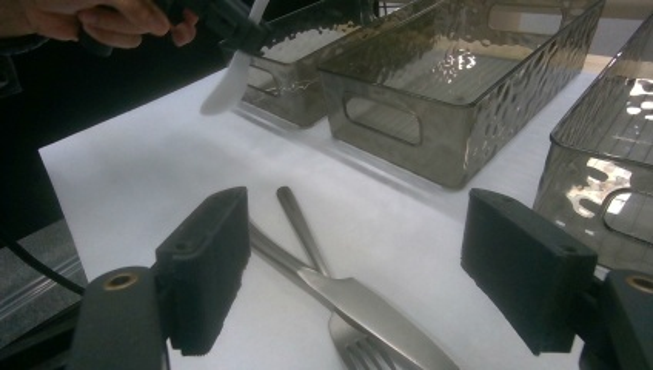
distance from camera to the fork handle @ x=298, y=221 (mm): 271
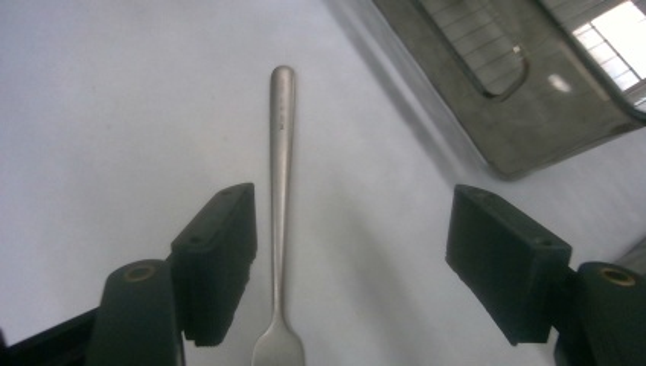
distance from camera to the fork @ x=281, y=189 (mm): 166
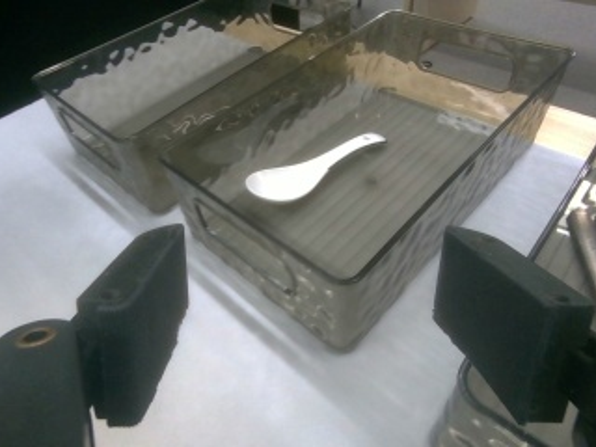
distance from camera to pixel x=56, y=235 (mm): 314
